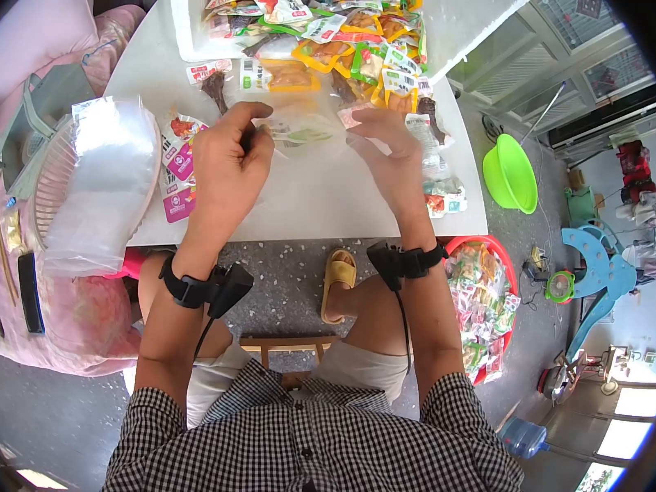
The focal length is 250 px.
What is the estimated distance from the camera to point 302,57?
0.343 metres

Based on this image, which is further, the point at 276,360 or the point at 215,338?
the point at 276,360

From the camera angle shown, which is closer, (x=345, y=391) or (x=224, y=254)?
(x=345, y=391)

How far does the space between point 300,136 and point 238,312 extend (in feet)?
2.067

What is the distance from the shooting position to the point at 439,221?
452 mm

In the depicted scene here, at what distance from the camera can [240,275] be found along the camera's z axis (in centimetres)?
26.7

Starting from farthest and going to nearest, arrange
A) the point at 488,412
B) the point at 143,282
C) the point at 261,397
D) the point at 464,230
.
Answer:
the point at 488,412 → the point at 464,230 → the point at 261,397 → the point at 143,282

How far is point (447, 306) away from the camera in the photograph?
0.971 feet

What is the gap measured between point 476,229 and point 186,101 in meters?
0.608

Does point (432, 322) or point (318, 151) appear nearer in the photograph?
point (432, 322)

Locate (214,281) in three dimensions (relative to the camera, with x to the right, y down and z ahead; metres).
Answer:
(-0.122, 0.039, 0.251)

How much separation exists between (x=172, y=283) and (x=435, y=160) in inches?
18.54

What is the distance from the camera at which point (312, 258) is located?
84.7cm

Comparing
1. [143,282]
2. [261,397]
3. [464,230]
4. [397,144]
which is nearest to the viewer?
[397,144]

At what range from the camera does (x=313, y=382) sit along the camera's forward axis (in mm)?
405

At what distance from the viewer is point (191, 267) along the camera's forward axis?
211 millimetres

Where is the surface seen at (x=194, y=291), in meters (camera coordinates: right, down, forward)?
(-0.135, 0.046, 0.227)

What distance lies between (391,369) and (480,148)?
4.439 feet

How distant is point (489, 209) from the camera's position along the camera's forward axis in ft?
3.929

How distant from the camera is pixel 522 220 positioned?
1.293 metres

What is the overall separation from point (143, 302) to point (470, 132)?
158.2cm

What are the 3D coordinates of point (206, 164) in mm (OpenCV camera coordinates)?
(-97, -66, 178)

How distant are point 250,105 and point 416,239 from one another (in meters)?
0.228
